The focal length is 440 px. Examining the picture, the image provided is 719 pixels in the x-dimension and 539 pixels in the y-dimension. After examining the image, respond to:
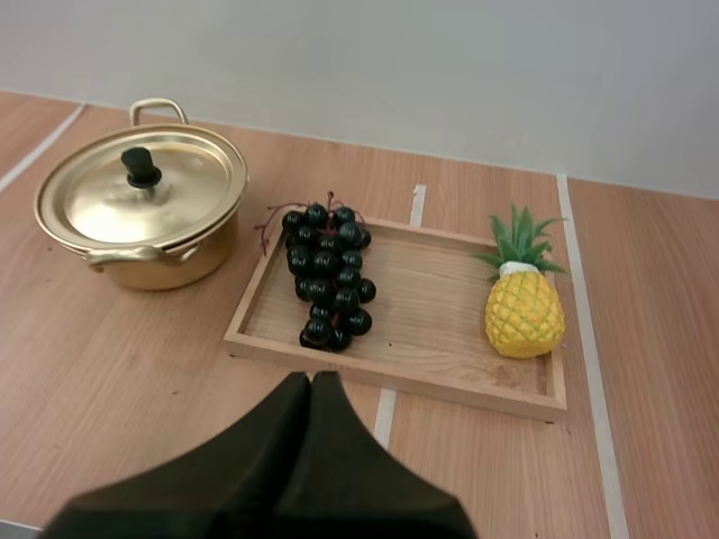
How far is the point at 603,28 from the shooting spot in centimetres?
39.3

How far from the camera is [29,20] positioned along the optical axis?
19.47 inches

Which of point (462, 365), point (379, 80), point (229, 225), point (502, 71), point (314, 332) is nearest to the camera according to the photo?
point (314, 332)

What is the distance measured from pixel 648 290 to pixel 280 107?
44.6 centimetres

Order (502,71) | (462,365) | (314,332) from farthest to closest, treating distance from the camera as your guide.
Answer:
1. (502,71)
2. (462,365)
3. (314,332)

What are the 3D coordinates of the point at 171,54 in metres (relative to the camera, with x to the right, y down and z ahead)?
(-0.218, -0.251, 0.493)

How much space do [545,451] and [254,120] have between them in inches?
18.86

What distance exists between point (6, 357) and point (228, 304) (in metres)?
0.17

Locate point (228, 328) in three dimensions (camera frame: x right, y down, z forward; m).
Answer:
(-0.114, 0.047, 0.370)

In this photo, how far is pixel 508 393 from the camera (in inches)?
12.53

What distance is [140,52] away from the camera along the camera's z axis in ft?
1.64

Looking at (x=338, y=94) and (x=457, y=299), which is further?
(x=338, y=94)

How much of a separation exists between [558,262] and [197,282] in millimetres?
350

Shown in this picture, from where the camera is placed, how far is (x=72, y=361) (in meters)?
0.34

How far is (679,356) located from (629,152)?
0.778 feet

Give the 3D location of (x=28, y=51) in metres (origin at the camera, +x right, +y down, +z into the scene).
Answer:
(-0.406, -0.272, 0.526)

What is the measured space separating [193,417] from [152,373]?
0.175ft

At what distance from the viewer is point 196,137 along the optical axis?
417 millimetres

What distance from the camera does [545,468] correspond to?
31.0 centimetres

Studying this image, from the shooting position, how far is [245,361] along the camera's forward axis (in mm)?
352

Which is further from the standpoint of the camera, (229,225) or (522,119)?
(522,119)

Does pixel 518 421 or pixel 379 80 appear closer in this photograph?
pixel 518 421

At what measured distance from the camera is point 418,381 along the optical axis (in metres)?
0.32
